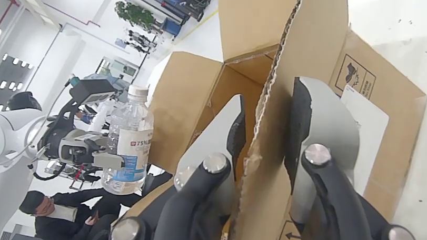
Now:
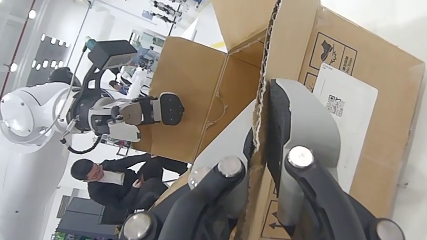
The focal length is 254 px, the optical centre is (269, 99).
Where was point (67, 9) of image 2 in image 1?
[36, 30]
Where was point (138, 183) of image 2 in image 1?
[91, 220]
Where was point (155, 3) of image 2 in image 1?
[130, 32]
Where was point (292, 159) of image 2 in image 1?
moved
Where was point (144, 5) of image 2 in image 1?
[118, 33]
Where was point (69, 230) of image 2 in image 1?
out of view
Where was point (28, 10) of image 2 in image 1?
out of view
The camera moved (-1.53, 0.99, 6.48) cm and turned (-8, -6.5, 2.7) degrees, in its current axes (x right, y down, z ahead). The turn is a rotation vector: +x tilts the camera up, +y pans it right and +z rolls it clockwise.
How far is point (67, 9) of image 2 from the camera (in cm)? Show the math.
In image 1: (36, 30)
Lens distortion: too large to triangulate
Depth ≈ 585.1 cm
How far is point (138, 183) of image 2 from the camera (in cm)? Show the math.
In image 1: (91, 220)
Lens distortion: too large to triangulate
Depth ≈ 212.8 cm
